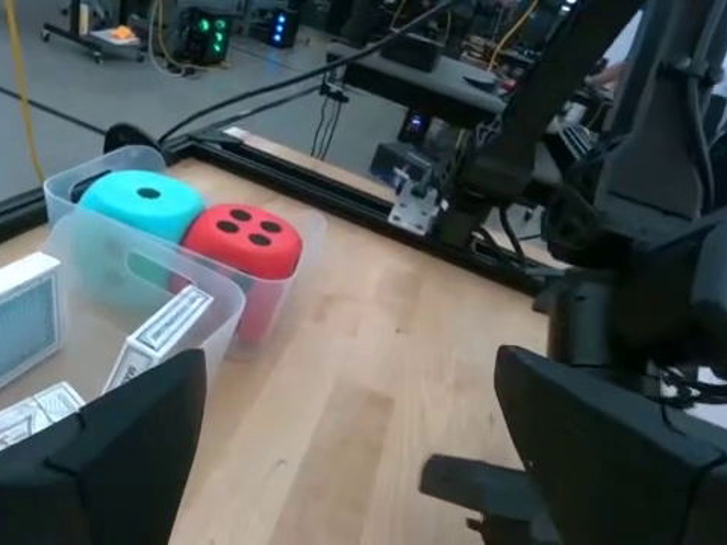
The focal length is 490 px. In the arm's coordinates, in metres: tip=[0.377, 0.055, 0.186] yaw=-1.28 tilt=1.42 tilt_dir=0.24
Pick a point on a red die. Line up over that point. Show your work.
Red die: pixel (240, 235)
Going straight down, the gripper lands: below the image
Offset right in the image ≈ -0.031 m
Offset up in the image ≈ 0.238 m
Image right, in the arm's axes = (cos(yaw), sin(yaw)) = (cos(-1.28), sin(-1.28)) = (0.287, -0.958)
Image up, in the arm's axes = (-sin(yaw), cos(yaw)) = (0.958, 0.287)
Move = offset right × image right + offset up × image up = -0.031 × (0.287, -0.958) + 0.238 × (0.958, 0.287) = (0.219, 0.098) m
New position = tip + move = (0.377, 0.055) + (0.219, 0.098) = (0.596, 0.153) m
Distance to move = √(0.219² + 0.098²) = 0.240 m
Lined up already (within 0.02 m)? 0.240 ≥ 0.02, so no
